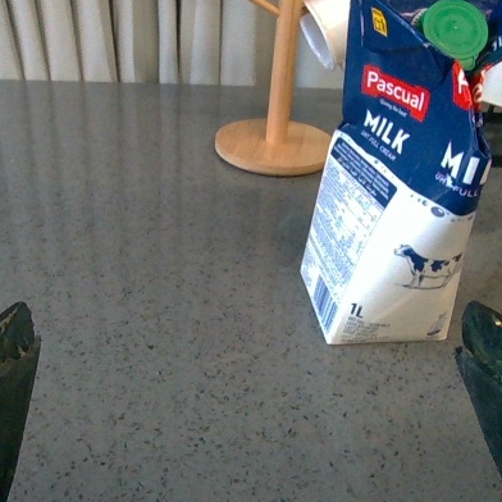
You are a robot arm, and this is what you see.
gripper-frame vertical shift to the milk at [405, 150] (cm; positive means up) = -3.5
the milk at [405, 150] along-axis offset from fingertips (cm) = 15.4
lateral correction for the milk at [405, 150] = right
